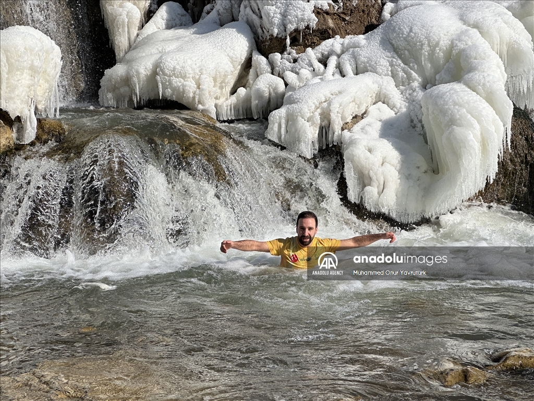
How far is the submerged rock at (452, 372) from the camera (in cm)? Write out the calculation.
Opposite edges: (422, 371), (489, 377)
Actual size: about 35.3 cm
Size in pixels = sqrt((489 - 422)^2 + (377 - 371)^2) = 67 px
Focal length: about 580 px
Distance from the camera = focal length * actual size / size in pixels = 580 * 35.3 / 67 = 305.6 cm
